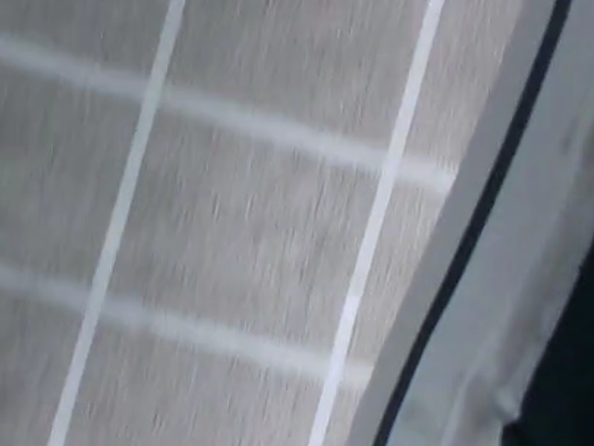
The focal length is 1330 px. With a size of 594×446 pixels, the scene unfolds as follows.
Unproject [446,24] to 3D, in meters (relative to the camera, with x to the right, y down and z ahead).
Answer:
(0.029, -0.039, 0.268)

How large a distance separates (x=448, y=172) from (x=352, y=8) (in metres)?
0.037

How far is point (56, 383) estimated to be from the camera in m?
0.253

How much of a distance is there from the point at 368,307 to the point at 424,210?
0.072 ft

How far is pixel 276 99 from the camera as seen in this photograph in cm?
26.1

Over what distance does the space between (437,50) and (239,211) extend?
0.050m

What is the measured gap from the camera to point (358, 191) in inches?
10.42

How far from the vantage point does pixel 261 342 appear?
0.856 feet

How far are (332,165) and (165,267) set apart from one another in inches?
1.51

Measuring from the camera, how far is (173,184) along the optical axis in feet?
0.843

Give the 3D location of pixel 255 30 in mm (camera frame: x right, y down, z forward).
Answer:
(-8, -38, 260)

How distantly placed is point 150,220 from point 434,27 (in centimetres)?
6.8

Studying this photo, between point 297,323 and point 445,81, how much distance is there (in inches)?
2.20

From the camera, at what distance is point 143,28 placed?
256mm

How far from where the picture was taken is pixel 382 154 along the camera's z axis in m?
0.265

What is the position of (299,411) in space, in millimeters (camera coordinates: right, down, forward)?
(0, 37, 263)

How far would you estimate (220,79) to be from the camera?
0.259 metres

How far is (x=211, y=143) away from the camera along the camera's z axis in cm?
25.8
